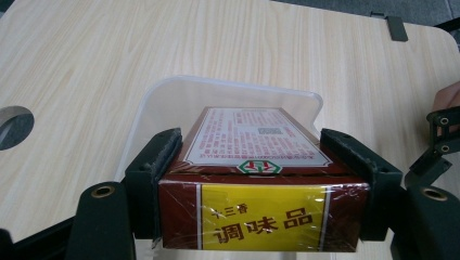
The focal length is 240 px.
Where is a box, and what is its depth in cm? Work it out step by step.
Position in the image: (260, 193)
Endpoints: (162, 179), (361, 179)
Apparent span = 361 − 162 = 199 px
True span ≈ 6.0 cm
Distance from the camera = focal length × true span / apparent span = 240 × 6.0 / 199 = 7.2 cm
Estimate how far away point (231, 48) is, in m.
0.300
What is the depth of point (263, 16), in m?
0.327
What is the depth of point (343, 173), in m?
0.074
